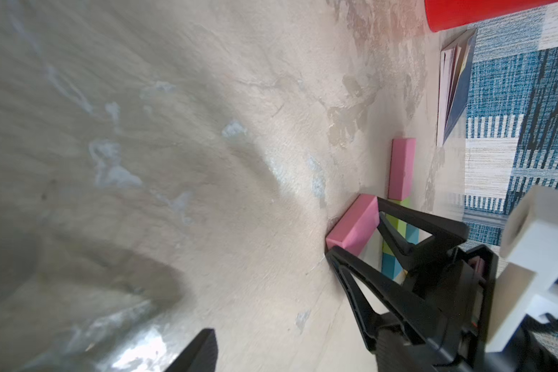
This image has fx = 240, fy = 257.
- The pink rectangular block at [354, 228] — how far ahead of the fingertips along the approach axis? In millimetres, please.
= 90
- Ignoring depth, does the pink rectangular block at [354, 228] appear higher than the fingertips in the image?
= yes
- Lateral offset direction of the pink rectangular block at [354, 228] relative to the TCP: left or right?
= right
